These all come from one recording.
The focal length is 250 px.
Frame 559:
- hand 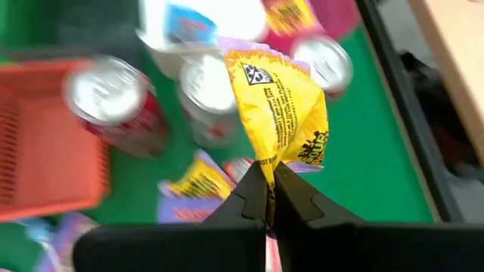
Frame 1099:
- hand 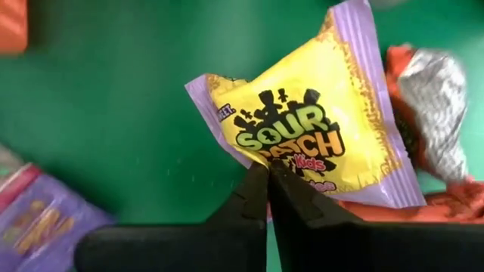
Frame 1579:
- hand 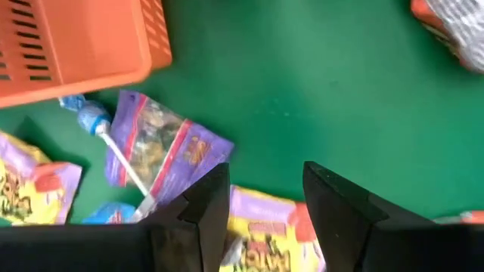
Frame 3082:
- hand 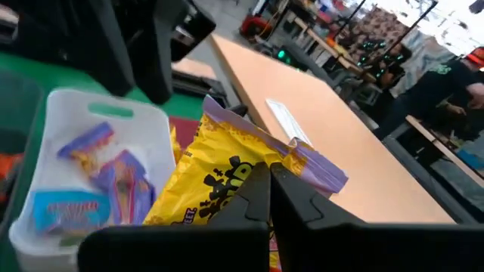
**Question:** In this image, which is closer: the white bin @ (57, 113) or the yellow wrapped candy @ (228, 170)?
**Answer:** yellow wrapped candy

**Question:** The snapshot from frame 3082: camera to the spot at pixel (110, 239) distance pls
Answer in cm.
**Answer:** 3.5

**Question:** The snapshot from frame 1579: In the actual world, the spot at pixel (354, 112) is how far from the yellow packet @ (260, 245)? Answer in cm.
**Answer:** 10.4

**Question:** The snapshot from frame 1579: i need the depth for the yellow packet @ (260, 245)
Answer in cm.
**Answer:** 15.8

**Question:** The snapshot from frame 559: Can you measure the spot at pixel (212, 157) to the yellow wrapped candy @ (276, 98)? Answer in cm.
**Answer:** 21.9

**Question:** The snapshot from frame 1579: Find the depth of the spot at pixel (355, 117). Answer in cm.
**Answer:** 15.5

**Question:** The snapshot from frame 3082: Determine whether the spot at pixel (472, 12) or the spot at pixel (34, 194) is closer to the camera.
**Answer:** spot at pixel (34, 194)

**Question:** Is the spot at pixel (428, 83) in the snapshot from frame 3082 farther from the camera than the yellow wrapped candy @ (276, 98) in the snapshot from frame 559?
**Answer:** yes

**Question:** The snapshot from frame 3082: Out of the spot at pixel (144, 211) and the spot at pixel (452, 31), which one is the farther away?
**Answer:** spot at pixel (452, 31)

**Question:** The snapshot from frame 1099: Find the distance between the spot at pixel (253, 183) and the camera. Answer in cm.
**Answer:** 8.2

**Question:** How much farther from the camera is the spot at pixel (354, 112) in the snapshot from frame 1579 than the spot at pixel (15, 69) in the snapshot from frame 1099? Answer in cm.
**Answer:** 6.7

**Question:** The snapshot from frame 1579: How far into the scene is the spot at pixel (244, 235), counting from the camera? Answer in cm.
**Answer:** 15.8

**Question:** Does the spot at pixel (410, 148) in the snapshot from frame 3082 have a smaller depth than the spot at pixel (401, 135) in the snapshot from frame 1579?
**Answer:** no

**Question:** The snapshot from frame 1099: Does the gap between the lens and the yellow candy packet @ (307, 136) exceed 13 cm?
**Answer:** no

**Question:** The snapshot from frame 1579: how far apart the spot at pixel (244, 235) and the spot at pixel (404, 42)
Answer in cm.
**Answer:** 15.3

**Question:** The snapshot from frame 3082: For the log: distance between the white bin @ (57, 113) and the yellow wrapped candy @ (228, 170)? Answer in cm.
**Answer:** 28.2

